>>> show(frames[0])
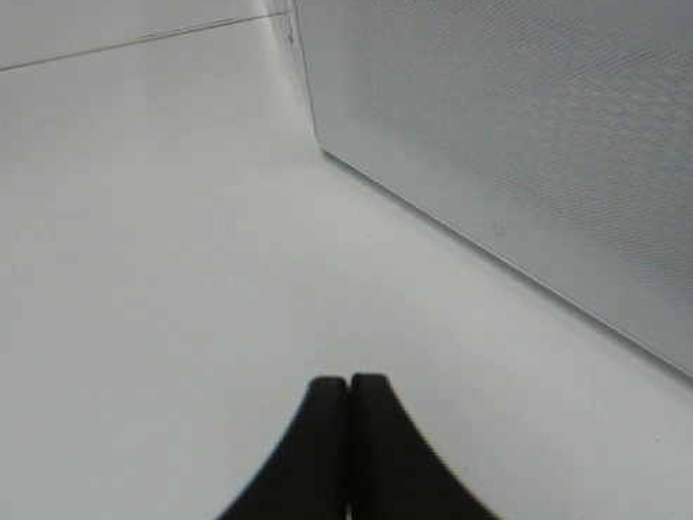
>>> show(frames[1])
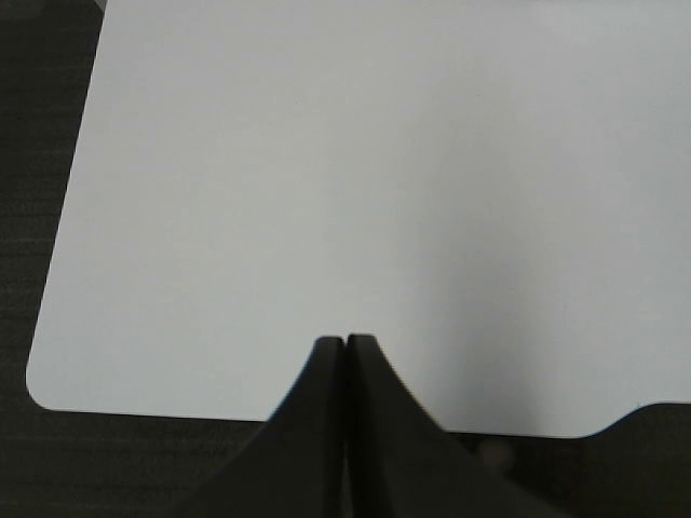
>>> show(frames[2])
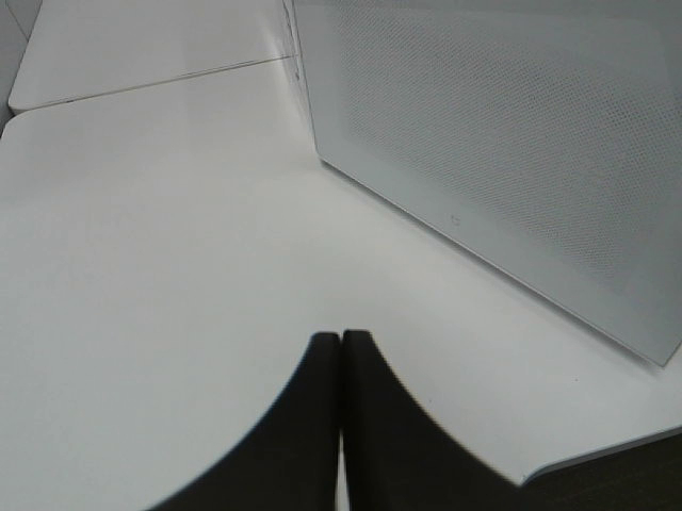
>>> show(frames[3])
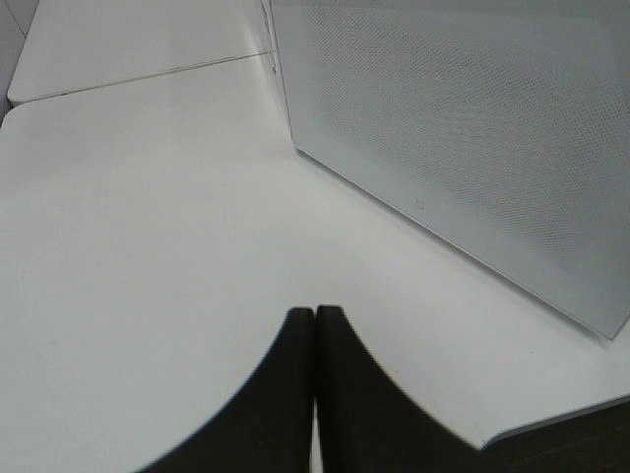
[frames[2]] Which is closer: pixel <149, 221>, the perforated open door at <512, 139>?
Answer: perforated open door at <512, 139>
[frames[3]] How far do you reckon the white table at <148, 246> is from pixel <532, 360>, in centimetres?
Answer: 36.0
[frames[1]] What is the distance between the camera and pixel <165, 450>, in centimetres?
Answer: 37.0
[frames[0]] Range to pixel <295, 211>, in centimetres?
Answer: 52.3
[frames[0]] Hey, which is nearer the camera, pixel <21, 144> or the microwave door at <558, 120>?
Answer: microwave door at <558, 120>
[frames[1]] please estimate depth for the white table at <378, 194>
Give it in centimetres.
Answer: 41.1
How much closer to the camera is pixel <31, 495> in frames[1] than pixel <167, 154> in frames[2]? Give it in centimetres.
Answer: 23.5
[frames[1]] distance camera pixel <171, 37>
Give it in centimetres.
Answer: 48.8
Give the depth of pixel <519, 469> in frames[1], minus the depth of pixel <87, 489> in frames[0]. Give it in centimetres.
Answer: -5.4
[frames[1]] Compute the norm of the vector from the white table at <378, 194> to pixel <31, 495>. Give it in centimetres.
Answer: 32.5
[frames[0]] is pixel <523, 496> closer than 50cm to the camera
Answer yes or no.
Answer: yes
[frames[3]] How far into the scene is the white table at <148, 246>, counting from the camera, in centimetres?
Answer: 48.9
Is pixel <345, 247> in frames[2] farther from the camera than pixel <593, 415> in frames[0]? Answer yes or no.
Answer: yes
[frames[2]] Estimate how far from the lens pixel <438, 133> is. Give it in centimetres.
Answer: 38.5
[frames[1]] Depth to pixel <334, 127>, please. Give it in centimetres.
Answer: 43.5
